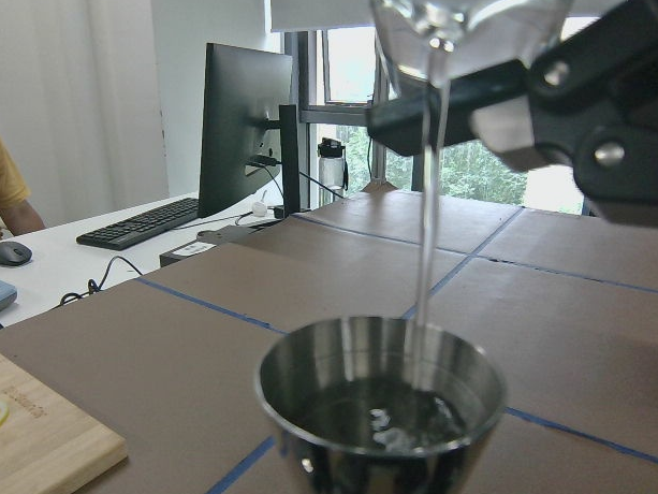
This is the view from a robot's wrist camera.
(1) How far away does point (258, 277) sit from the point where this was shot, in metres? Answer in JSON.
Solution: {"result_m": 0.776}
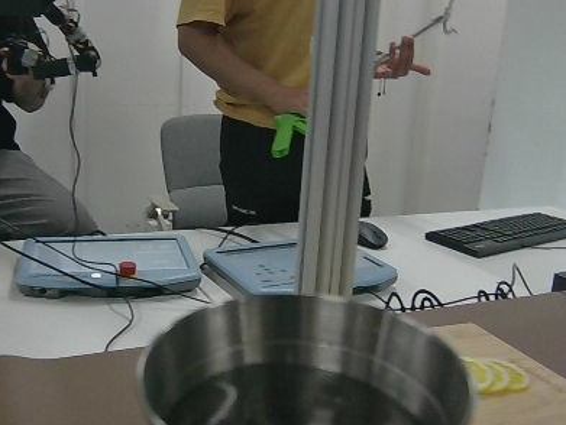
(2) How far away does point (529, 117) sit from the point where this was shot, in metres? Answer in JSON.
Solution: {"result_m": 2.634}
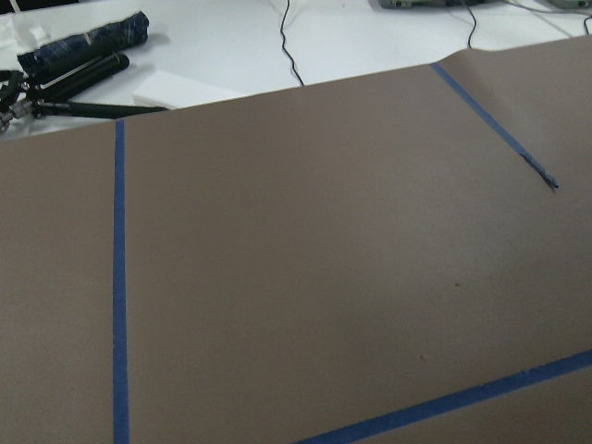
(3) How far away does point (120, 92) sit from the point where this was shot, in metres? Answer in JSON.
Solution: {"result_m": 0.730}
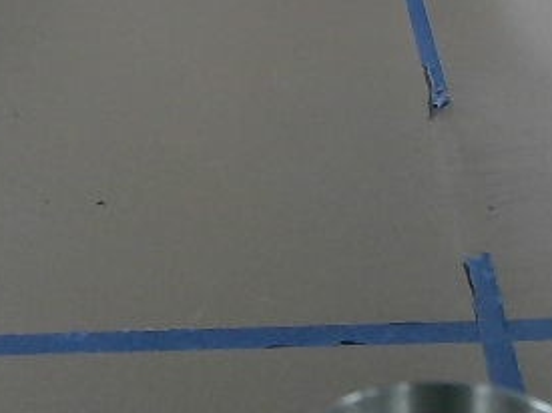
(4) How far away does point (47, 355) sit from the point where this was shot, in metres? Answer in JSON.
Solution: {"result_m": 0.309}
